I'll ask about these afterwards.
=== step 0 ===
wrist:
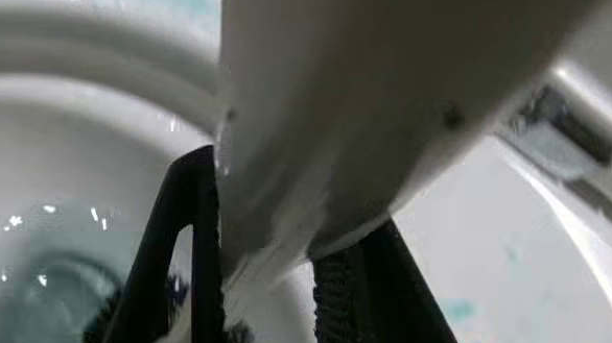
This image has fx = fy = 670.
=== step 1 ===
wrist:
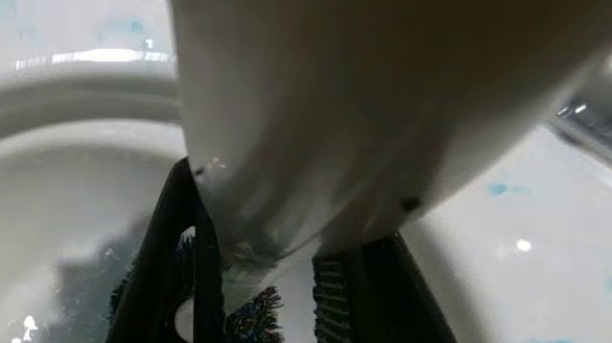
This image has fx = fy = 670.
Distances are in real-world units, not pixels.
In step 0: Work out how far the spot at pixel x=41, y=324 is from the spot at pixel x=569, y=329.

27.7 cm

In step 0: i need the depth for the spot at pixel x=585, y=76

24.9 cm

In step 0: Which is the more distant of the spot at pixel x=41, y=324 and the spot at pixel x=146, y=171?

The spot at pixel x=41, y=324

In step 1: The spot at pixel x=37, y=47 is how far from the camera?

22.0 cm

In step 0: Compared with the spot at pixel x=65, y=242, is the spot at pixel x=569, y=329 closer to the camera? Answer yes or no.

Yes

